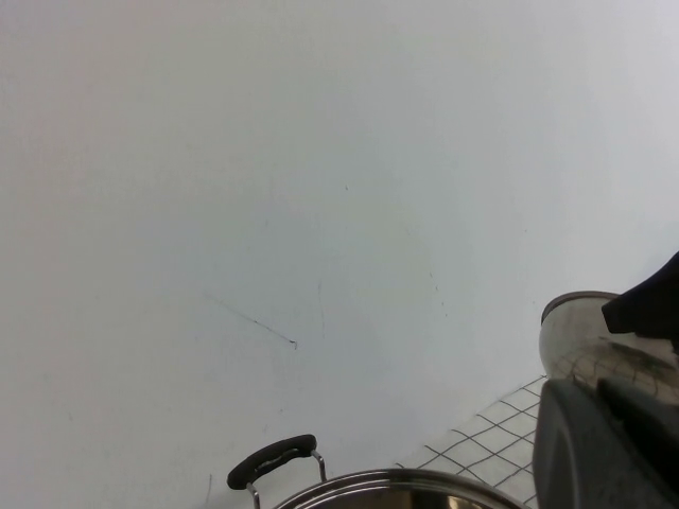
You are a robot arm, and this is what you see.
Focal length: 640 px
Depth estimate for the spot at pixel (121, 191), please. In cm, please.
51.7 centimetres
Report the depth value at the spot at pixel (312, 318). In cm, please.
65.1 centimetres
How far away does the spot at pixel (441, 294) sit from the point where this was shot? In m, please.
0.751 metres
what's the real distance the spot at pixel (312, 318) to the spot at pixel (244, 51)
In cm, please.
26.5 centimetres
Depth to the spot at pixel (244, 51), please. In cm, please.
53.7 centimetres
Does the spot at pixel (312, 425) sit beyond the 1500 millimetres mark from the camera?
no
